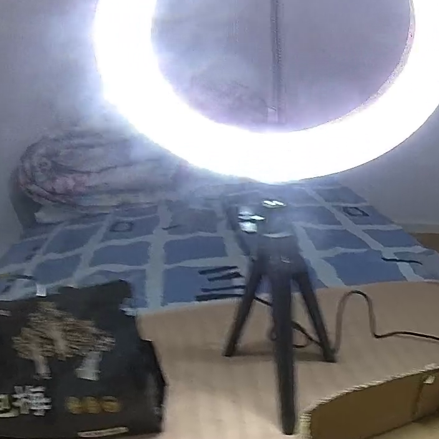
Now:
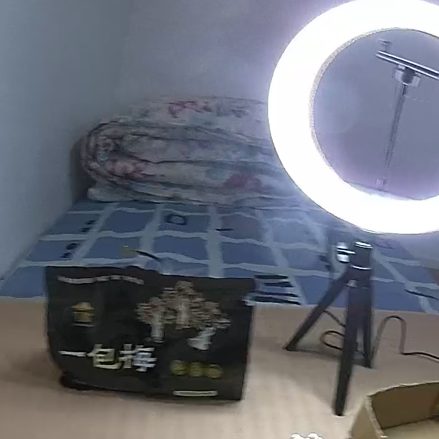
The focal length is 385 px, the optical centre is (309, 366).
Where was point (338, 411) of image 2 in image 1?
[288, 428]
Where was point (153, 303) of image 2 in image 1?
[26, 335]
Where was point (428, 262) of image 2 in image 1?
[419, 227]
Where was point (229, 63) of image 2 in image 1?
hidden
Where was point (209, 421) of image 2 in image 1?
out of view
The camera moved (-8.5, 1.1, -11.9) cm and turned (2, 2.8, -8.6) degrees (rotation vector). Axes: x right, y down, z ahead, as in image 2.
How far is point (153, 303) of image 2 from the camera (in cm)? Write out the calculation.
In image 1: (26, 335)
Lens distortion: too large to triangulate
Depth by eye ~ 36.8 cm
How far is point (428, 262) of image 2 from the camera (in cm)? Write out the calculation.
In image 1: (419, 227)
Lens distortion: too large to triangulate
Depth by eye ~ 192.6 cm
